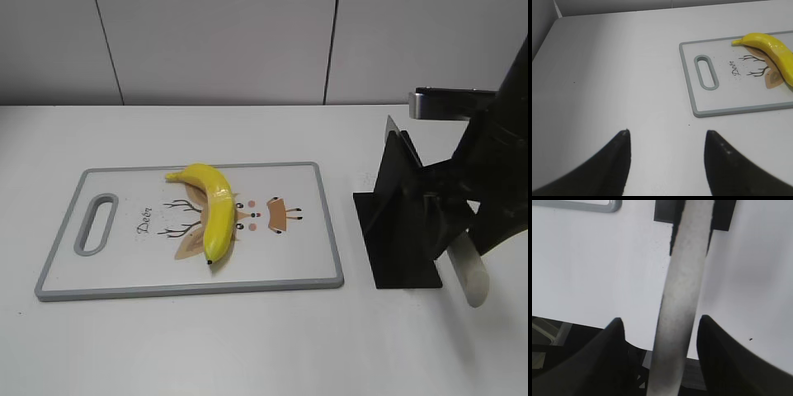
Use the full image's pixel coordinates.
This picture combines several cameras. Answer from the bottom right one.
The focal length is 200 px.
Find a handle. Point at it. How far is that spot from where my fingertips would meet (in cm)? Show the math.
Where the fingertips would meet: pixel (661, 332), depth ≈ 12.1 cm
Handle: pixel (683, 294), depth ≈ 8.7 cm
Ahead = object depth − fingertip depth = 8.7 − 12.1 = -3.4 cm
Right of the fingertips ≈ 1.0 cm
Down from the fingertips ≈ -2.4 cm
Total distance = √(ahead² + right² + down²) = √((-3.4)² + 1.0² + (-2.4)²) = 4.3 cm
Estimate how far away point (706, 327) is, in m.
0.10
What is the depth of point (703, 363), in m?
0.11
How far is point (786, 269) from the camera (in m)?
0.22
